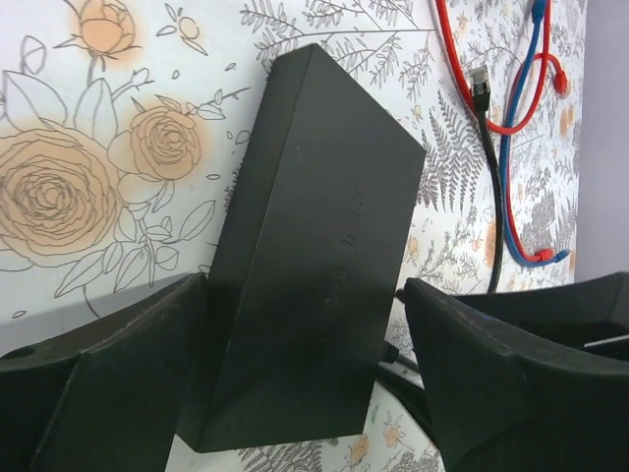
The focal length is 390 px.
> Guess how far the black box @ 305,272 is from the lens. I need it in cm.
The camera is 15.5 centimetres from the black box @ 305,272.
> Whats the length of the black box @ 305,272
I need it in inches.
That's around 6.1 inches.
